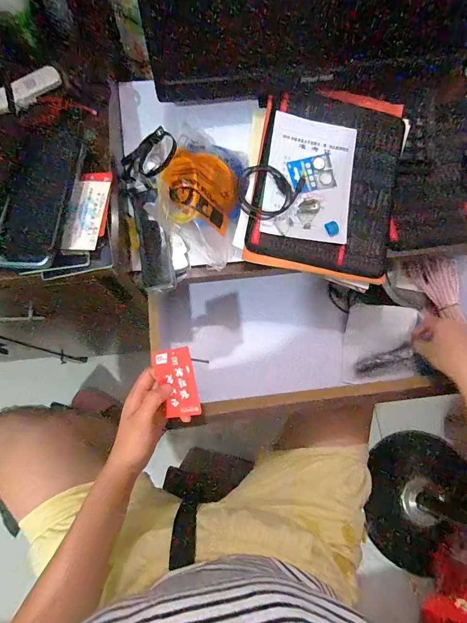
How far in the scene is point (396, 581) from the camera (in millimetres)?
856

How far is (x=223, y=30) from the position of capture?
1.328 feet

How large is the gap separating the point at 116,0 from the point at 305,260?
430 millimetres

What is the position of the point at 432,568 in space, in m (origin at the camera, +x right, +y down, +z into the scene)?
(0.495, 0.639, 0.815)

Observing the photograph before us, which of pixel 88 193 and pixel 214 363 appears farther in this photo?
pixel 214 363

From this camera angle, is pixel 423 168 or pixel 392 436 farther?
pixel 392 436

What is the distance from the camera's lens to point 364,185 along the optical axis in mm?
487

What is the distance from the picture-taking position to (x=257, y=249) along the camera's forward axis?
46.3cm

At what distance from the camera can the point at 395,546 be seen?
2.934 ft

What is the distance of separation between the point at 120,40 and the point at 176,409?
1.703 feet

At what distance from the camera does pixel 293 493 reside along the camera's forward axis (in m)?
0.504

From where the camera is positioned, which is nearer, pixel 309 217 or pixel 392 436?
pixel 309 217

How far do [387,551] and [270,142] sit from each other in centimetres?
106.6

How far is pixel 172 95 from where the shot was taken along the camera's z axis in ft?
1.416

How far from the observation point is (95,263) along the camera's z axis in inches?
14.55

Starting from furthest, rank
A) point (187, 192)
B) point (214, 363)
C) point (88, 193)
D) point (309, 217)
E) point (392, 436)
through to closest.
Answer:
point (392, 436)
point (214, 363)
point (309, 217)
point (187, 192)
point (88, 193)

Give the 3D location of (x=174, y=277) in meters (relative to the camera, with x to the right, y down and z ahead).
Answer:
(-0.084, -0.048, 0.467)

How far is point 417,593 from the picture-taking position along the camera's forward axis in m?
0.815

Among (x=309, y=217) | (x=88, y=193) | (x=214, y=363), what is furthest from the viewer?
(x=214, y=363)

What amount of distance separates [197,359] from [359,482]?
32.6 centimetres

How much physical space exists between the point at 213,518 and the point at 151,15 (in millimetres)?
628

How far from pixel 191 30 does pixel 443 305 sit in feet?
1.768

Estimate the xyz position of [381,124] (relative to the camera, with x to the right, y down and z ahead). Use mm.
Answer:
(225, -283, 496)
